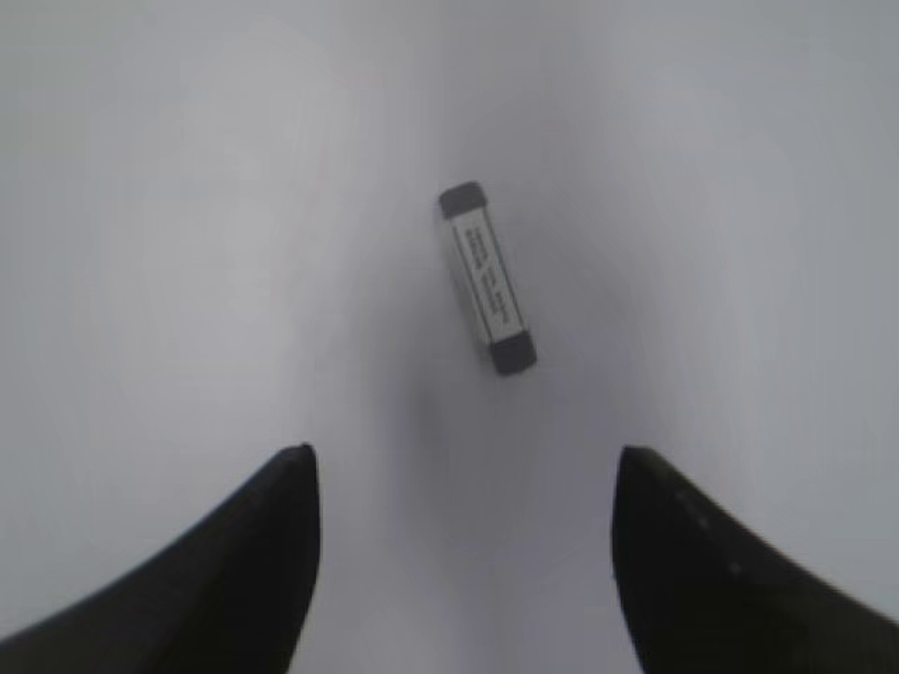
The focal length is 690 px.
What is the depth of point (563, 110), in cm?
23.8
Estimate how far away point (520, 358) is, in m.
0.238
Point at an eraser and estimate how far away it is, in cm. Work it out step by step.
Pixel: (500, 326)
Opposite edges: (457, 187), (516, 372)
Size in pixels = sqrt((516 - 457)^2 + (372 - 187)^2) = 194 px
Actual size: about 6.6 cm
Distance from the camera = focal length * actual size / size in pixels = 690 * 6.6 / 194 = 23.5 cm
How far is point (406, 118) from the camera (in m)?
0.233
